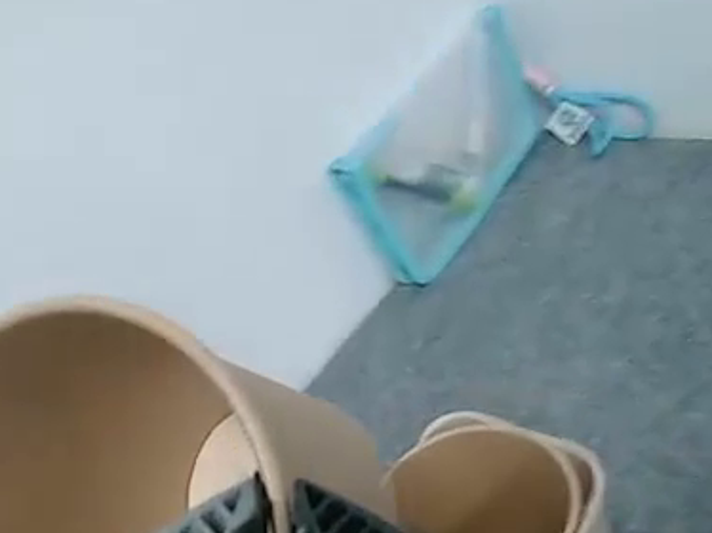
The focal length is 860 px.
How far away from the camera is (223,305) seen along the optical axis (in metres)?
0.599

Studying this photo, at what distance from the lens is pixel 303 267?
636 mm

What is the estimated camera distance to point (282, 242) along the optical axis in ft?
2.060

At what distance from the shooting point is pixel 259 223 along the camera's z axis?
0.611 meters

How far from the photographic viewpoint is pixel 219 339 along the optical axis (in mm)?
595
